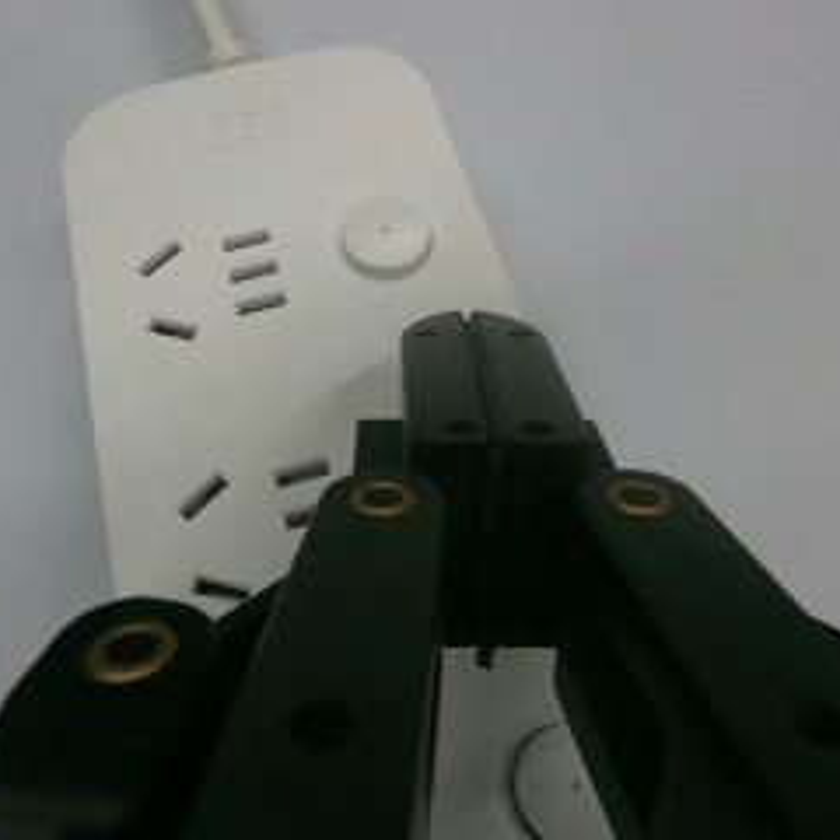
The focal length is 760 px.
How far should the jaws open to grab the round button at (386,232)?
1.4 centimetres
Guess how far the round button at (386,232) is from the lens.
(1) 17.7 centimetres (2) 12.6 centimetres (3) 25.0 centimetres (4) 8.9 centimetres
(2) 12.6 centimetres
